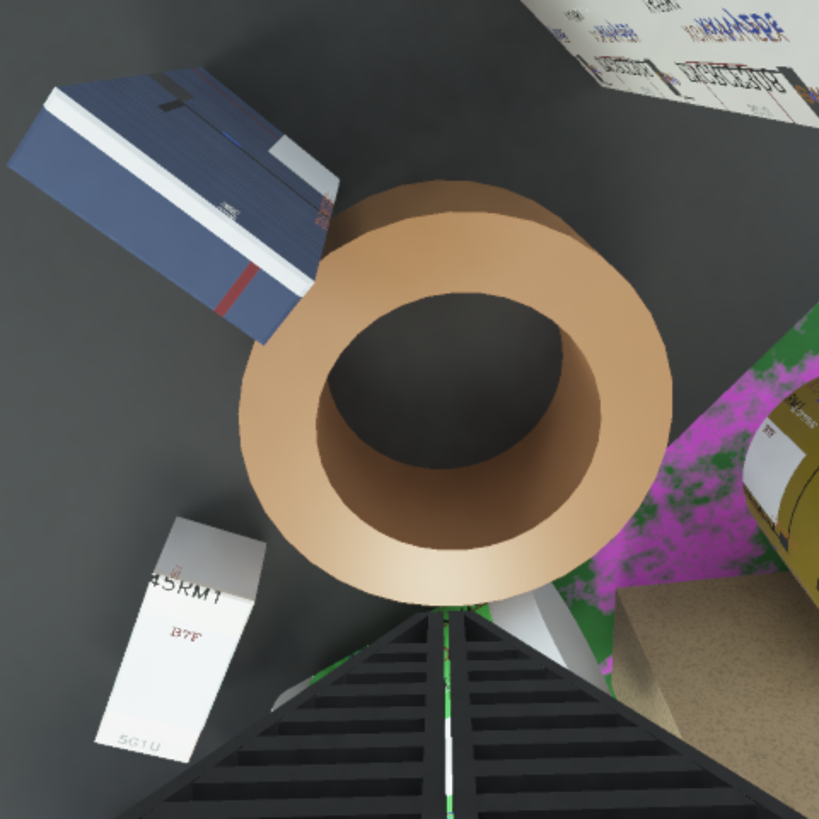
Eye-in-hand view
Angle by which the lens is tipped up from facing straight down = 25°
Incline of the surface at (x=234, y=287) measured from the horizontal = 0°
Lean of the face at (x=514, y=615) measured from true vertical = 18°
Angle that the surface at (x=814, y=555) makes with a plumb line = 1°
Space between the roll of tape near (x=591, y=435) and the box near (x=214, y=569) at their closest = 1.2 inches
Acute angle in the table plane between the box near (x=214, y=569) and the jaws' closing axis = 66°
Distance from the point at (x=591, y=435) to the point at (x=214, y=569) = 4.9 inches
